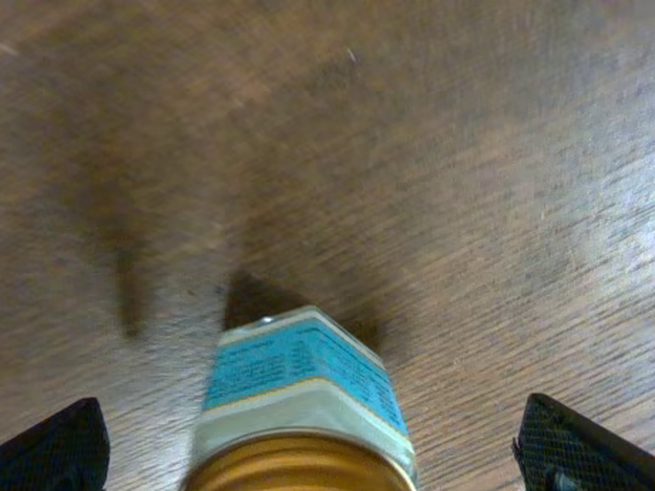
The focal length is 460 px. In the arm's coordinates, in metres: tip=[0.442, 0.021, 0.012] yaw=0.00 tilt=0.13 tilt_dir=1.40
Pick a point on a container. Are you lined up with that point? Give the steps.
Container: at (302, 446)
Where the gripper would land: (312, 355)
Offset right in the picture ≈ -0.002 m
Offset up in the picture ≈ 0.012 m, ignoring height (the point only appears below the landing spot because of the viewpoint)
Picture right, in the arm's axes = (cos(yaw), sin(yaw)) = (cos(0.00), sin(0.00)) = (1.000, 0.000)
Picture up, in the arm's axes = (-sin(yaw), cos(yaw)) = (0.000, 1.000)
Move = offset right * picture right + offset up * picture up = -0.002 * (1.000, 0.000) + 0.012 * (0.000, 1.000) = (-0.002, 0.012) m
Target = tip + move = (0.442, 0.021) + (-0.002, 0.012) = (0.440, 0.033) m
Length of the move = sqrt((-0.002)^2 + 0.012^2) = 0.012 m
Lined up (within 0.02 m)? 0.012 < 0.02, so yes
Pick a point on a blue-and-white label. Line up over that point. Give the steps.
Blue-and-white label: at (298, 353)
Where the gripper would land: (312, 355)
Offset right in the picture ≈ -0.003 m
Offset up in the picture ≈ 0.014 m
Picture right, in the arm's axes = (cos(yaw), sin(yaw)) = (cos(0.00), sin(0.00)) = (1.000, 0.000)
Picture up, in the arm's axes = (-sin(yaw), cos(yaw)) = (0.000, 1.000)
Move = offset right * picture right + offset up * picture up = -0.003 * (1.000, 0.000) + 0.014 * (0.000, 1.000) = (-0.003, 0.014) m
Target = tip + move = (0.442, 0.021) + (-0.003, 0.014) = (0.439, 0.035) m
Length of the move = sqrt((-0.003)^2 + 0.014^2) = 0.014 m
Already lined up (within 0.02 m)? 0.014 < 0.02, so yes
